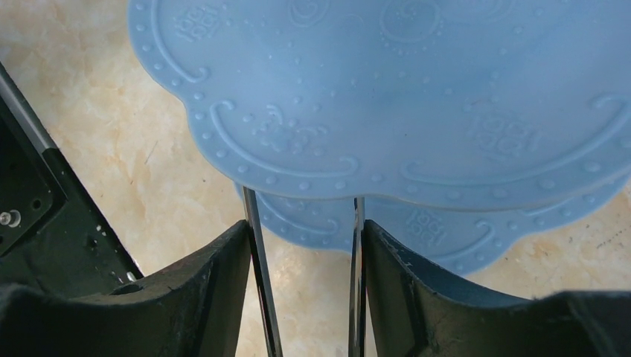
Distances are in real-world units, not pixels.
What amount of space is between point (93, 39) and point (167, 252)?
0.19 meters

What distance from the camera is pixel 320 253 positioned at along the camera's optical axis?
205mm

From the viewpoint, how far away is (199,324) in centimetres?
7.8

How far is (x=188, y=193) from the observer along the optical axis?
0.23m

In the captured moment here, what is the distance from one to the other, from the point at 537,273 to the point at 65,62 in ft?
1.23

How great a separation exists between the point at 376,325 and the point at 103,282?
20.8 centimetres

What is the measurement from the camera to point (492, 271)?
18.5cm

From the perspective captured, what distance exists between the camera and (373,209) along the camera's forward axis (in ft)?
0.64

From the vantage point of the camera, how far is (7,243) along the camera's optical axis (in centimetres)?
24.1

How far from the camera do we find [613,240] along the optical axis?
17.5 centimetres

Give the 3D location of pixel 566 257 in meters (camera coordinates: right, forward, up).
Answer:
(0.141, 0.179, -0.043)

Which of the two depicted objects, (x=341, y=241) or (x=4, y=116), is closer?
(x=341, y=241)

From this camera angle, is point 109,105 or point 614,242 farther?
point 109,105

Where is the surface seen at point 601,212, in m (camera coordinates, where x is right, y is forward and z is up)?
(0.160, 0.177, -0.018)

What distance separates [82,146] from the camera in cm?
24.8

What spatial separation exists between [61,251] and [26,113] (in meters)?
0.12

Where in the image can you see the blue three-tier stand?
(386, 89)

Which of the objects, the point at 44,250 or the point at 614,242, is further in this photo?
the point at 44,250
